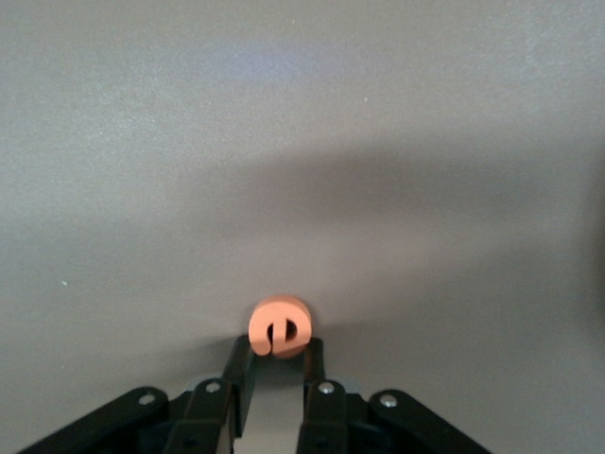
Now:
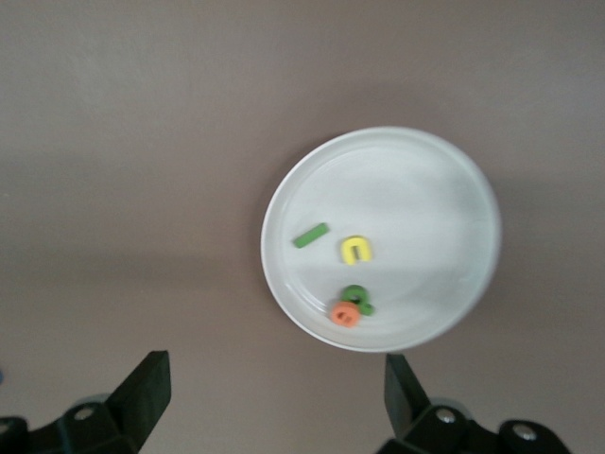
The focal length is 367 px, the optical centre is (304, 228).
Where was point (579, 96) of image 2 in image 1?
out of view
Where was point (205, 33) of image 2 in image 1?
out of view
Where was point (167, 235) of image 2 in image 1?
[416, 297]
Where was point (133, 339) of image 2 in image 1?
out of view
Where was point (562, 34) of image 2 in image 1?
out of view
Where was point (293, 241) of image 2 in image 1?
out of view
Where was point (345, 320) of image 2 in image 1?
out of view
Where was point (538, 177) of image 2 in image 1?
out of view
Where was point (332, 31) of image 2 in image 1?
out of view
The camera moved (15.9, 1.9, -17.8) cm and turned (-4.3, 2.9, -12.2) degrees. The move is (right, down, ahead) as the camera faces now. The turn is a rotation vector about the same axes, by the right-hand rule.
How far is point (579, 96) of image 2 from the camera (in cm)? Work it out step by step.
Match in image 1: out of view, so can't triangulate
Estimated depth ≈ 29.6 cm
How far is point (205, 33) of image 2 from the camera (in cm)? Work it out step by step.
Match in image 1: out of view, so can't triangulate
Estimated depth ≈ 28.9 cm
